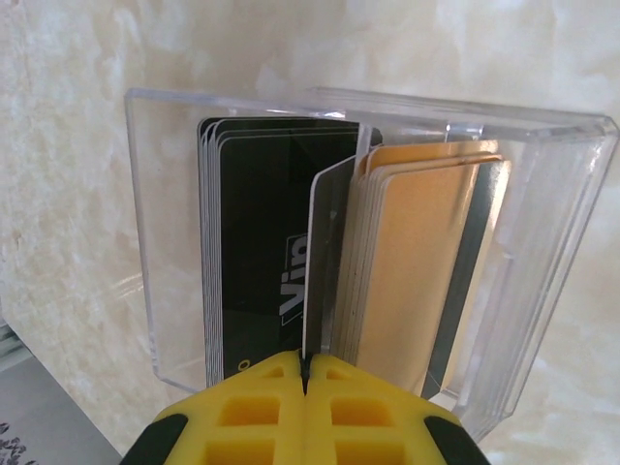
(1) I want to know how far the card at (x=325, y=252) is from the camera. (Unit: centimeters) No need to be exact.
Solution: The depth is 9 cm.
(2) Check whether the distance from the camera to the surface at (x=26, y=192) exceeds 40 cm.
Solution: No
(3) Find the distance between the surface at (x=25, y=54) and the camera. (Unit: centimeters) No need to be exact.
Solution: It's about 24 cm away.
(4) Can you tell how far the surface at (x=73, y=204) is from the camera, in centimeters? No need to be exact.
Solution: About 26 cm.
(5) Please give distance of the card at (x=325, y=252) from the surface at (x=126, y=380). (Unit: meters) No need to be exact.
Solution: Looks like 0.29 m.
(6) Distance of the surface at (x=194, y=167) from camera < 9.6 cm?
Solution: No
